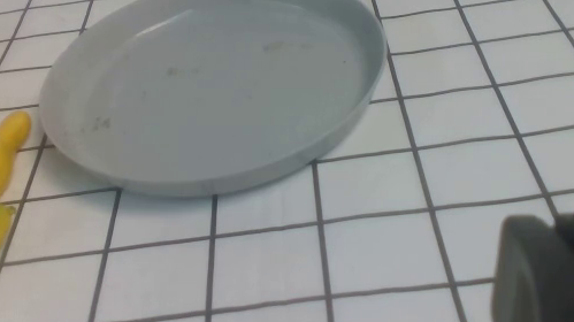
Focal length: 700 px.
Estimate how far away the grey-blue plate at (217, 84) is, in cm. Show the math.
True size ≈ 18.6 cm
Edge pixels: (42, 123), (384, 50)
Size in the image = √((384 − 42)² + (123 − 50)²) = 350 px
Distance from the camera = focal length × true size ÷ size in the image = 700 × 18.6 ÷ 350 = 37.2 cm
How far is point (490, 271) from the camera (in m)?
0.277
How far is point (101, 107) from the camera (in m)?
0.395
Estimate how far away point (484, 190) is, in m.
0.311
